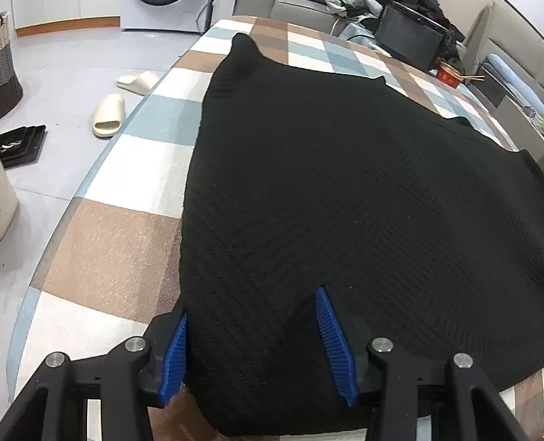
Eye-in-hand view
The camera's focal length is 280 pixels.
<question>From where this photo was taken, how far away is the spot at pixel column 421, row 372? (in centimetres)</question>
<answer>6.5 cm</answer>
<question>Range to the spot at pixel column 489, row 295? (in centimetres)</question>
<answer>16.9 cm</answer>
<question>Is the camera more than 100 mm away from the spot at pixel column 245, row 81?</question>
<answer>Yes</answer>
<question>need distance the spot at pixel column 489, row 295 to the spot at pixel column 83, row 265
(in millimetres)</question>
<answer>290 mm</answer>
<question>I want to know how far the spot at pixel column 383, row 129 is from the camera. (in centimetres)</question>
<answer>25.0 cm</answer>
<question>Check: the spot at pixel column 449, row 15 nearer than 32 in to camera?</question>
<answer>No</answer>
